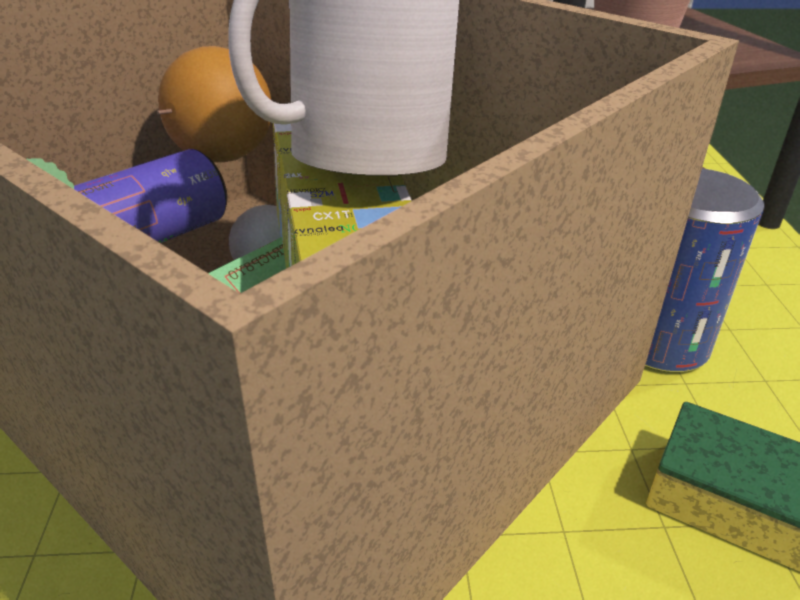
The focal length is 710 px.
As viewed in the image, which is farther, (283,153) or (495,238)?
(283,153)

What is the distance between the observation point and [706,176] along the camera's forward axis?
0.441 m

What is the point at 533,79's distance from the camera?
1.351 feet

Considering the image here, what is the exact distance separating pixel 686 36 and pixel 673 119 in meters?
0.059

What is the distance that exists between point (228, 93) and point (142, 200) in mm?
95

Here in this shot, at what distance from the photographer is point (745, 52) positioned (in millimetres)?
574

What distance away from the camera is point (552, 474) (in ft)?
1.313

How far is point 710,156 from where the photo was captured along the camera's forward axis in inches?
29.64

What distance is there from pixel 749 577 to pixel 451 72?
296mm

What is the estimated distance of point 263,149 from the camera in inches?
24.52

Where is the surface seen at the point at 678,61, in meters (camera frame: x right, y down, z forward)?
(0.122, -0.105, 0.313)

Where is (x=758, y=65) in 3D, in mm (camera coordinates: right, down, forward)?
(276, -181, 549)

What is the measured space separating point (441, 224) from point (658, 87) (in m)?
0.139

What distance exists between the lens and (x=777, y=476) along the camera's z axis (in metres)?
0.361

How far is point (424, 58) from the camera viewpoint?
0.345m

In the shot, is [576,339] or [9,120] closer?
[576,339]

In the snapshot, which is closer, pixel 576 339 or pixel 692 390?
pixel 576 339

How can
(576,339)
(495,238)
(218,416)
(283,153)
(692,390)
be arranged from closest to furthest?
(218,416) → (495,238) → (576,339) → (283,153) → (692,390)

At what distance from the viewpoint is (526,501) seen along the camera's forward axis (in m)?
0.383

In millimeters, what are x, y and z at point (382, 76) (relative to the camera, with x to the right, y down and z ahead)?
(-8, -107, 340)

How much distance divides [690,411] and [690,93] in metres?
0.177

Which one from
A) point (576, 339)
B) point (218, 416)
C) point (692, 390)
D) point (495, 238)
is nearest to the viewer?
point (218, 416)

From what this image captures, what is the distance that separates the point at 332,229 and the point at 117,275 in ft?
0.611
